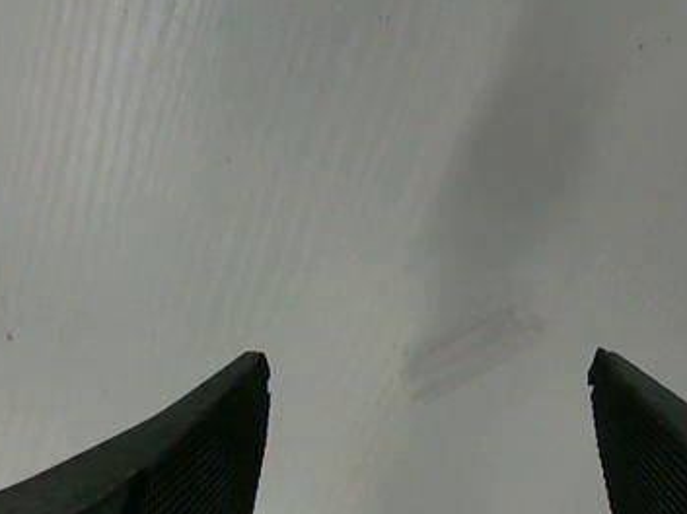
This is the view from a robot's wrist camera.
| far object the spot at x=82, y=444 vs the spot at x=567, y=104 | the spot at x=82, y=444 |
| the spot at x=364, y=468 to the spot at x=218, y=162 dist | 0.115 meters |
| the spot at x=218, y=162 range from camera | 0.227 meters |
| real distance the spot at x=12, y=34 to the spot at x=567, y=104 | 0.154 meters |
| the spot at x=355, y=217 distance from the spot at x=440, y=273 | 0.032 meters |
